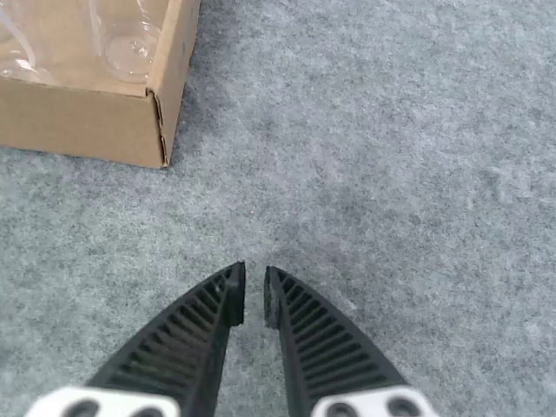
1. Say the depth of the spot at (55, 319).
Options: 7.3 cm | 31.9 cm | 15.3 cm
15.3 cm
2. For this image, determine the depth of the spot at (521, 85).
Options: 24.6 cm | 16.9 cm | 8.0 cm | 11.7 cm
24.6 cm
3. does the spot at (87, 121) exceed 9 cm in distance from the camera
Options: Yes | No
Yes
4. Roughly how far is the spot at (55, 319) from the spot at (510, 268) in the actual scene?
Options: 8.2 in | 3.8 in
8.2 in
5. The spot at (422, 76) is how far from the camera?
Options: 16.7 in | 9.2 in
9.2 in
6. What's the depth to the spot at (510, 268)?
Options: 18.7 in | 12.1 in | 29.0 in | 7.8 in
7.8 in
